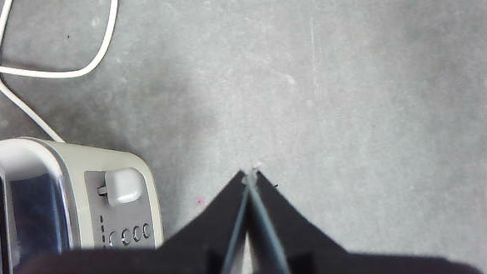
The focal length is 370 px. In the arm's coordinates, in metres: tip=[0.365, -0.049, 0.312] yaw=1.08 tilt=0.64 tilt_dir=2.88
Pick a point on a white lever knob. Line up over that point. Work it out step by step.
White lever knob: at (122, 187)
Going straight down, the gripper lands at: (296, 194)
Error right in the image ≈ -0.135 m
Error up in the image ≈ 0.002 m
Image right, in the arm's axes = (cos(yaw), sin(yaw)) = (cos(1.08), sin(1.08)) = (0.471, 0.882)
Image up, in the arm's axes = (-sin(yaw), cos(yaw)) = (-0.882, 0.471)
Move = error right × image right + error up × image up = -0.135 × (0.471, 0.882) + 0.002 × (-0.882, 0.471) = (-0.065, -0.118) m
New position = tip + move = (0.365, -0.049) + (-0.065, -0.118) = (0.300, -0.167) m
Distance to move = √((-0.065)² + (-0.118)²) = 0.135 m
Lined up to begin with (within 0.02 m)? 0.135 ≥ 0.02, so no
